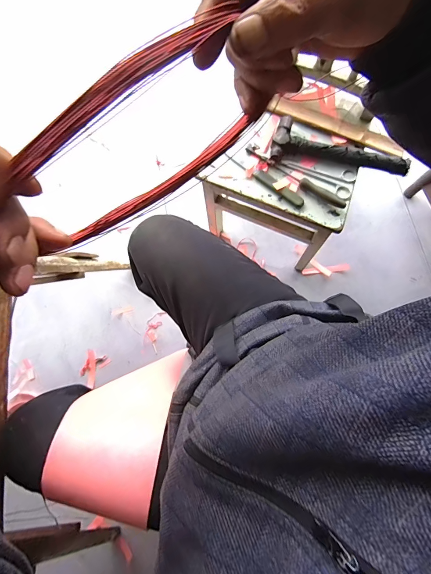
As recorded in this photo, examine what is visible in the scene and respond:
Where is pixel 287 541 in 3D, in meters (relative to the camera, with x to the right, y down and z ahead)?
(0.048, 0.168, 0.213)

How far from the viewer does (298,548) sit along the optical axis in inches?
8.04

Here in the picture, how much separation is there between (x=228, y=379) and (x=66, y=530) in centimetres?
64.1

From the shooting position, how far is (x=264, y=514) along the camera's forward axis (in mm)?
227

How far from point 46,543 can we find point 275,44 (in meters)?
0.881

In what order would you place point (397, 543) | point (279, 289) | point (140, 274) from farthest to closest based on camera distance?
point (140, 274), point (279, 289), point (397, 543)

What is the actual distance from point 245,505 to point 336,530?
0.068m

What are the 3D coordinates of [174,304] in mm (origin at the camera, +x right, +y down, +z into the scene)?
(-76, 30, 594)

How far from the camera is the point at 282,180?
25.71 inches

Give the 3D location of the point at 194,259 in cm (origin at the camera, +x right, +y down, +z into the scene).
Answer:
(-3.8, -5.1, 56.3)

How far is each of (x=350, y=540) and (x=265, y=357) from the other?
6.73 inches

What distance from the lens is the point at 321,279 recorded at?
0.996 m

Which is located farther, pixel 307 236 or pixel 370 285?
pixel 370 285

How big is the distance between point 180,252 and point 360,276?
704mm

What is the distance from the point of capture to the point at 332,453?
19.2 centimetres

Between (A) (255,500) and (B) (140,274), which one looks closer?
(A) (255,500)

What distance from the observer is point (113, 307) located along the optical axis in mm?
1025

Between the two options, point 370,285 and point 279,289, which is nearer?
point 279,289

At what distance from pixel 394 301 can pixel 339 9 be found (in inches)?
38.14

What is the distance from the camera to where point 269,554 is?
0.711 feet

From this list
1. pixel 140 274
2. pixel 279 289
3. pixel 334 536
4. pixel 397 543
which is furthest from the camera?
pixel 140 274

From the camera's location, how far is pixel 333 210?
2.095ft

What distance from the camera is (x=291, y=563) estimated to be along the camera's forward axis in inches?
7.83
